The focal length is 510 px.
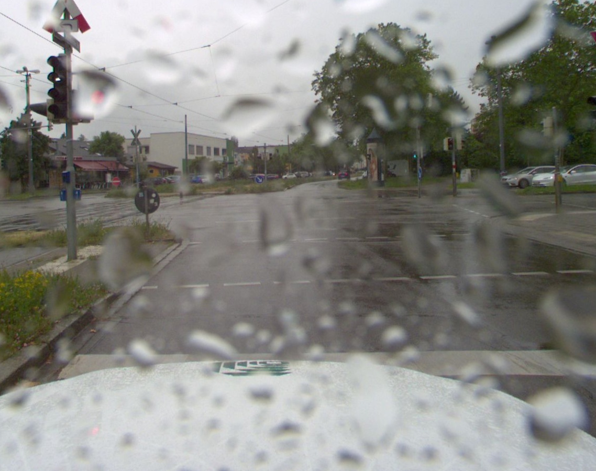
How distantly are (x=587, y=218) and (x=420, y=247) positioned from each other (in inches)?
258

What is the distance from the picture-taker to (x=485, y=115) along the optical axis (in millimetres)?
45251

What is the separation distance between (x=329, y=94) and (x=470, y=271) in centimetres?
4406

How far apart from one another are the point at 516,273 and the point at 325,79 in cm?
4676

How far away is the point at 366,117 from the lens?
160ft

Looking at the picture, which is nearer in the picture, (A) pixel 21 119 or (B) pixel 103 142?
(A) pixel 21 119

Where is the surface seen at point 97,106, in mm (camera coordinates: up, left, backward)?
(2302, 3675, -8703)

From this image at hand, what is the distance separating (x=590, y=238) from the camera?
10903 millimetres

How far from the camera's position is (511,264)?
8447mm

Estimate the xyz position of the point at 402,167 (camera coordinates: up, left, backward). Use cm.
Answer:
(1049, -1559, -7973)

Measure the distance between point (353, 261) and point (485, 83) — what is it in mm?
37660

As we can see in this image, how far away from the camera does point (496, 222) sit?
1458 centimetres

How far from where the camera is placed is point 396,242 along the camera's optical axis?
10878 millimetres

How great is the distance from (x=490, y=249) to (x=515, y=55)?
39.8m

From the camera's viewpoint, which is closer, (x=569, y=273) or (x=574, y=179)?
(x=569, y=273)

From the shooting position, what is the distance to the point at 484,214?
1691cm

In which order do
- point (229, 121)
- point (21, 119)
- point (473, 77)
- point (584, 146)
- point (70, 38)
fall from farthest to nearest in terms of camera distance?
point (584, 146) → point (21, 119) → point (473, 77) → point (229, 121) → point (70, 38)

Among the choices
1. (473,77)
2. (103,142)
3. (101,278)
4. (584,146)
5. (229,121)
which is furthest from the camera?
(103,142)

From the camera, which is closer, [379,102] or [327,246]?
[327,246]

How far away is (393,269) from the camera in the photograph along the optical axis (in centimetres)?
800

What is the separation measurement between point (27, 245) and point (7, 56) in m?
4.16

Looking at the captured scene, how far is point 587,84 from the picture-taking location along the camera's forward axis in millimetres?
37981

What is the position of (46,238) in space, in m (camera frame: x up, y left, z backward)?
(-0.08, 5.40, -10.43)
